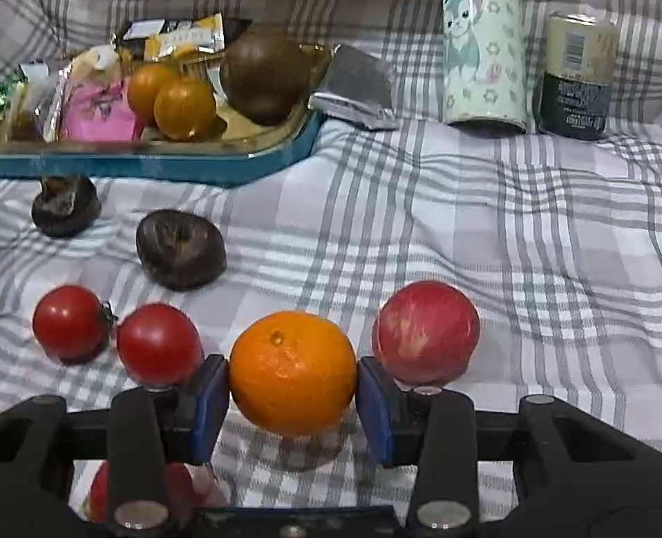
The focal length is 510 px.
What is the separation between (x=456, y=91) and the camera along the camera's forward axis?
1.142 feet

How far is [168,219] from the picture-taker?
0.248 meters

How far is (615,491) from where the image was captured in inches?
2.30

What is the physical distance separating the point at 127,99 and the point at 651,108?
0.412 meters

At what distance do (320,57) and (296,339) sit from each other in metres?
0.335

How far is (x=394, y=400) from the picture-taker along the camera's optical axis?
0.105 meters

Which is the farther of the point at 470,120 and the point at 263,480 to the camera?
the point at 470,120

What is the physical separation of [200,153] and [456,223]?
157mm

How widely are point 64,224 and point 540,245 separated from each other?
274 millimetres

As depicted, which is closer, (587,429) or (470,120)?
(587,429)

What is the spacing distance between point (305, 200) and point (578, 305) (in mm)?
153

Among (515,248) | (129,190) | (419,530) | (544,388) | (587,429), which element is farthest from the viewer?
(129,190)

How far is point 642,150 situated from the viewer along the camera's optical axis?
13.21 inches

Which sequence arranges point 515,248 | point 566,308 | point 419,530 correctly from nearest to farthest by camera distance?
point 419,530 < point 566,308 < point 515,248

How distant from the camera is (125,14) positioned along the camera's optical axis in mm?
462

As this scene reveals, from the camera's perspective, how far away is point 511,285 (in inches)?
9.58

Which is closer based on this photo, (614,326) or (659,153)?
(614,326)

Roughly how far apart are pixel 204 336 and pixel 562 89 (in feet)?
1.008

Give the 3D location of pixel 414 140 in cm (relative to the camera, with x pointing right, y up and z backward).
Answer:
(5.9, 8.8, -34.5)

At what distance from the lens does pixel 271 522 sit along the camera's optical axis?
58 millimetres

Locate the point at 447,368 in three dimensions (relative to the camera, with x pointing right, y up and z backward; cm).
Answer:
(4.4, -3.7, -18.9)

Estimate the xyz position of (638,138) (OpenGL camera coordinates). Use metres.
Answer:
(0.257, 0.103, -0.364)

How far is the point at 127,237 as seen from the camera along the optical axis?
27.8 centimetres
